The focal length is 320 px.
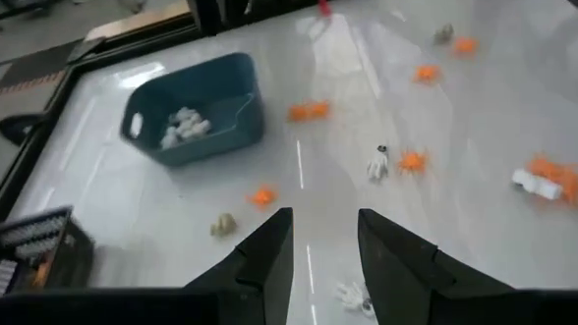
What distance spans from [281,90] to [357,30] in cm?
14.2

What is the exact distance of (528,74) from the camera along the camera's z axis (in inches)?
12.57

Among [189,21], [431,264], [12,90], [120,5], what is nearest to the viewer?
[431,264]

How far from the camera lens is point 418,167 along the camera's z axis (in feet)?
0.94

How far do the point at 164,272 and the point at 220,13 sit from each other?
0.747ft

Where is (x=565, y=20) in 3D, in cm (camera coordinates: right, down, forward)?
(31.3, -16.2, 35.1)

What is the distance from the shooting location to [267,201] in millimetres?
310

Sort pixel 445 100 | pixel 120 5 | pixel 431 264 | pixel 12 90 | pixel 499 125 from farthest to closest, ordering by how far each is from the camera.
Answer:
1. pixel 120 5
2. pixel 12 90
3. pixel 445 100
4. pixel 499 125
5. pixel 431 264

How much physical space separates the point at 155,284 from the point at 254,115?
0.605ft

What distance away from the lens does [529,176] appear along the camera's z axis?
24.5 cm

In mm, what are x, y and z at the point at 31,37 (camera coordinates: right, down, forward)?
(-2465, -1197, 3109)

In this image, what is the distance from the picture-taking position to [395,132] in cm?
31.9

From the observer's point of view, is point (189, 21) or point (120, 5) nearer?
point (189, 21)

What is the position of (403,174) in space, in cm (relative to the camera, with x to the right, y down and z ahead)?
(10.5, 1.1, 28.9)

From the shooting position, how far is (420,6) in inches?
17.10

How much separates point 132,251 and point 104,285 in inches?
1.45

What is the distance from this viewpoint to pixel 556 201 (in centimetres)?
23.9

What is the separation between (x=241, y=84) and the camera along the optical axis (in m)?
0.40

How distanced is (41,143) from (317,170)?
1.366 ft

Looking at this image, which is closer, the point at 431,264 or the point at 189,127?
the point at 431,264

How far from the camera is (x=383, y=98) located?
1.148 feet

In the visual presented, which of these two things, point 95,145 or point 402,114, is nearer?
point 402,114

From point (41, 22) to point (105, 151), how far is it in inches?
153.83
